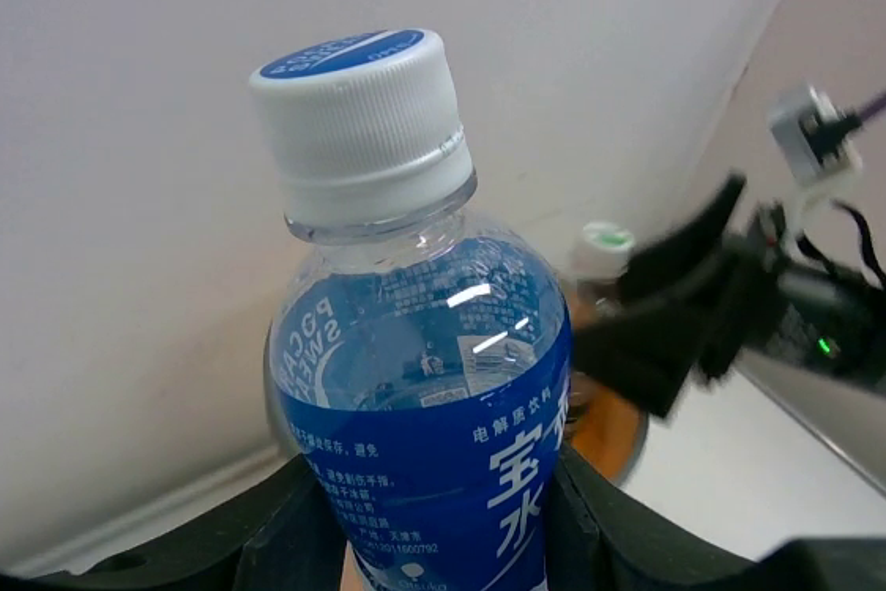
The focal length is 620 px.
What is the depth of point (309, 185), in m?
0.09
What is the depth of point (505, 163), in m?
0.58
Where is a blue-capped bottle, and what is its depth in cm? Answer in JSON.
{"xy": [423, 338], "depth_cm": 10.1}
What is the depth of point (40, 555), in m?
0.51
